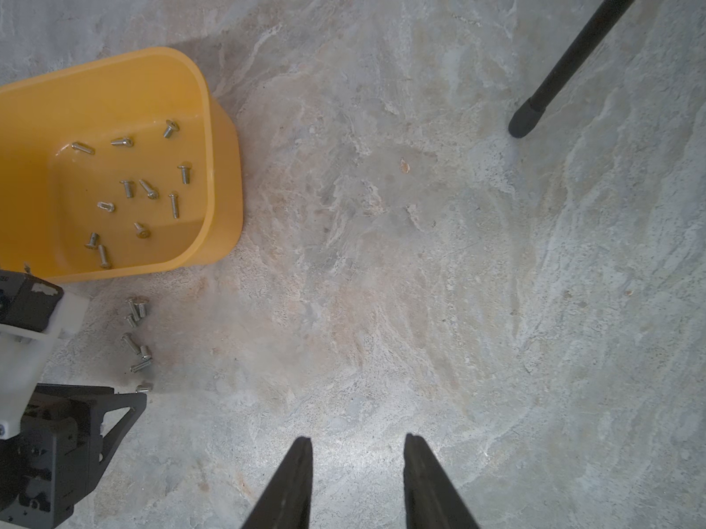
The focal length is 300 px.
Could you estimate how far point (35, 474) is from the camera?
19.4 cm
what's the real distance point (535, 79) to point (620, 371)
23.1 cm
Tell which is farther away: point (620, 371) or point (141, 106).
point (141, 106)
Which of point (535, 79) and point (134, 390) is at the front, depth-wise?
point (535, 79)
